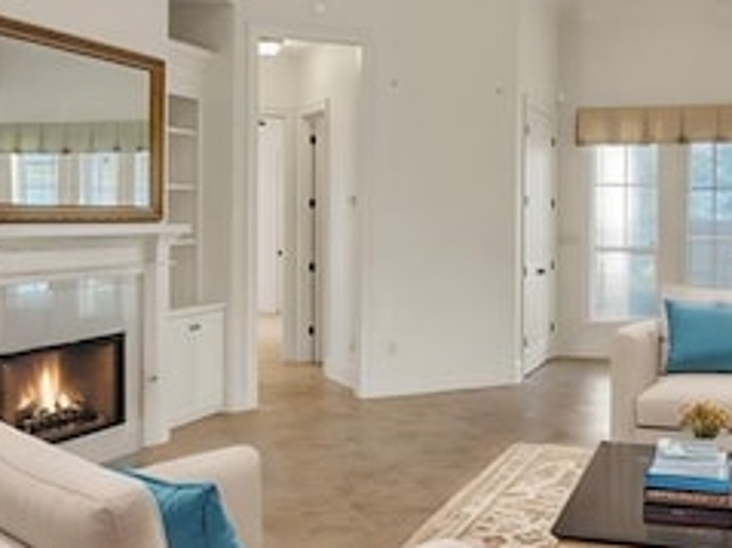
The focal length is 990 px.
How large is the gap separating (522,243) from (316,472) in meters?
3.07

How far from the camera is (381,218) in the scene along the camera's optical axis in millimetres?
6952

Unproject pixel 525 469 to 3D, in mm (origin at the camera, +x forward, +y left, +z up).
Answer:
(4881, -803, -972)

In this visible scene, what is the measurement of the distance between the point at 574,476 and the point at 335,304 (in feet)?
11.8

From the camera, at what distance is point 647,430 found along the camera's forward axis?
4.53 meters

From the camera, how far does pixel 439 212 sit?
7.14 metres

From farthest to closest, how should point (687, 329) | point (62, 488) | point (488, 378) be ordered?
point (488, 378) > point (687, 329) > point (62, 488)

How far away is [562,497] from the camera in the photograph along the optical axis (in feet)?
14.4

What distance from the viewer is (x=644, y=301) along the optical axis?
27.8 feet

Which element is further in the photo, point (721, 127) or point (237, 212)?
point (721, 127)

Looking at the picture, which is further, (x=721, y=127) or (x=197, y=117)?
(x=721, y=127)

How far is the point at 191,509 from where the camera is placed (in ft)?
5.54

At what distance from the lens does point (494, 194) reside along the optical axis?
7.23m

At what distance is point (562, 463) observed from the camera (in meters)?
4.98

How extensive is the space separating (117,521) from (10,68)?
11.7 feet

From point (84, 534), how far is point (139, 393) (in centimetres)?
416

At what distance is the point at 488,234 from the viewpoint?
7256 millimetres

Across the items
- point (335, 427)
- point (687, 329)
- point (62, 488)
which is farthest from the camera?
point (335, 427)

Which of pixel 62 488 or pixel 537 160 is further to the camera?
pixel 537 160

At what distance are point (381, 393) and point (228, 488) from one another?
14.9 ft

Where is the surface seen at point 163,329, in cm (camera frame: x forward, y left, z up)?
(580, 112, -31)

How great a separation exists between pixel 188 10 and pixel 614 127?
3.71 m

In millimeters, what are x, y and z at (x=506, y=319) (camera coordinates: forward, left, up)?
(7362, -1074, -343)
